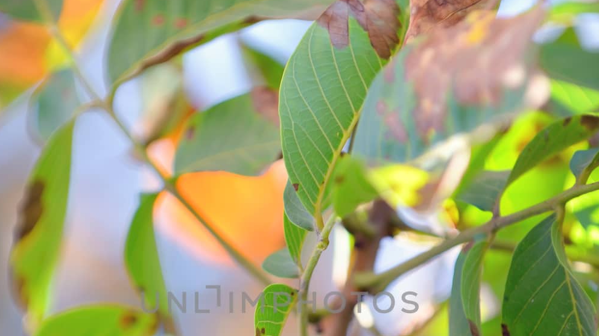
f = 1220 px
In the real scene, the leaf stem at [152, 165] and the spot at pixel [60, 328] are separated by 57 mm, point to point.
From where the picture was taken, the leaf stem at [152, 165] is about 365 mm away.
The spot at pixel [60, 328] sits 371 mm from the camera.
